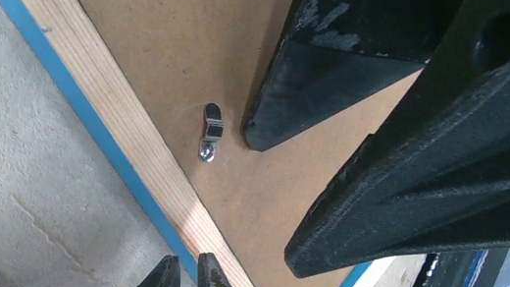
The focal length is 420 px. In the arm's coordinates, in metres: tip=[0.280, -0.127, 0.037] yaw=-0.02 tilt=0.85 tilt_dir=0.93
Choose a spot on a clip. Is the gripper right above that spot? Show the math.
Clip: at (210, 132)
Spot straight below the gripper: (155, 245)
Gap right in the picture ~ 0.017 m
Gap up in the picture ~ 0.045 m
Picture right, in the arm's axes = (cos(yaw), sin(yaw)) = (cos(-0.02), sin(-0.02)) = (1.000, -0.020)
Picture up, in the arm's axes = (-sin(yaw), cos(yaw)) = (0.020, 1.000)
Move = gap right * picture right + gap up * picture up = 0.017 * (1.000, -0.020) + 0.045 * (0.020, 1.000) = (0.018, 0.045) m
New position = tip + move = (0.280, -0.127) + (0.018, 0.045) = (0.298, -0.082) m
Length of the move = sqrt(0.018**2 + 0.045**2) = 0.048 m
Lined up (within 0.02 m)? 0.048 >= 0.02, so no
